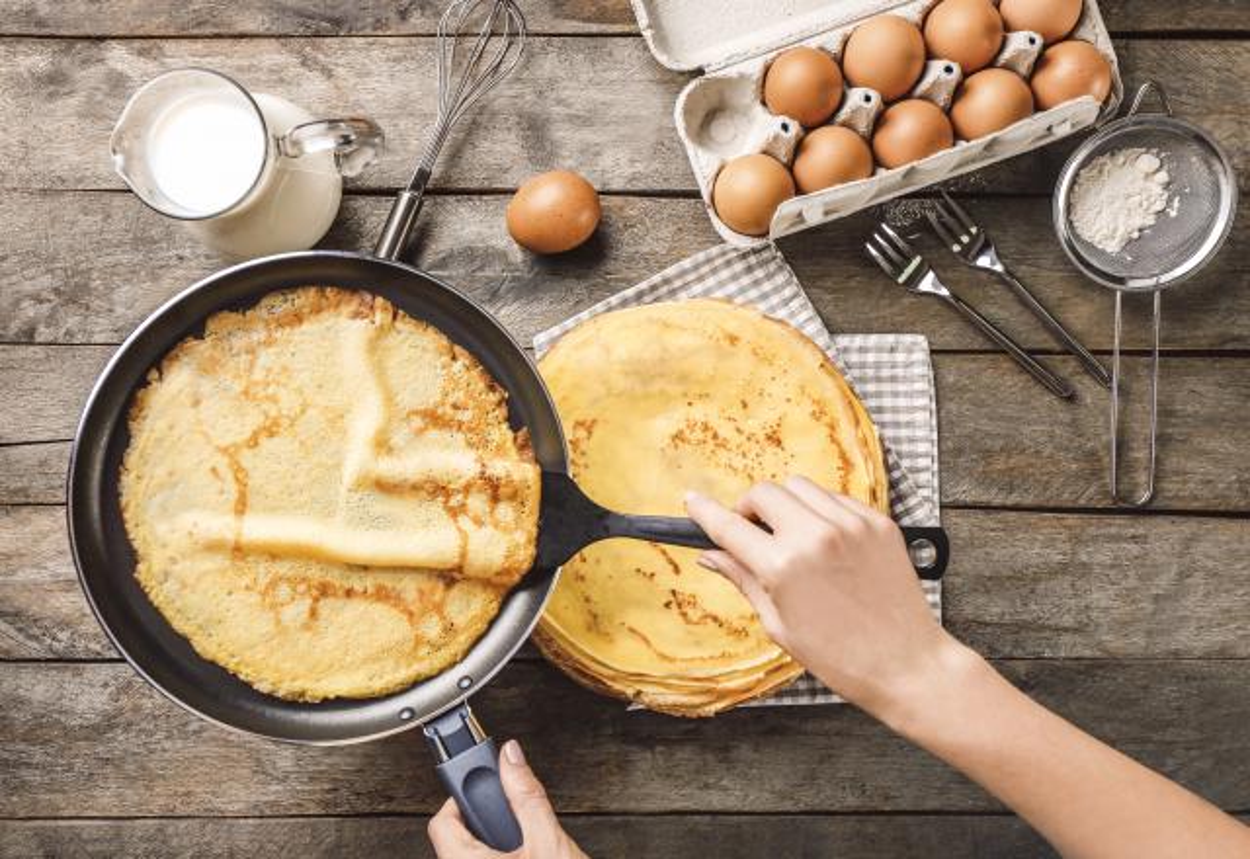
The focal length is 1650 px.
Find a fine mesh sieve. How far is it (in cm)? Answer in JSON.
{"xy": [1159, 241], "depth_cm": 88.0}
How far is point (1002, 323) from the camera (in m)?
0.89
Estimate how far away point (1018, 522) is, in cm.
89.5
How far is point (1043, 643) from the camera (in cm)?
89.4
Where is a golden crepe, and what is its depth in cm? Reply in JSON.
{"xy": [325, 494], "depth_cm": 77.8}
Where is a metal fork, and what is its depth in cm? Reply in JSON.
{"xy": [930, 284], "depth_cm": 88.2}
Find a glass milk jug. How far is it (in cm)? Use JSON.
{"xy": [237, 161], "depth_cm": 82.1}
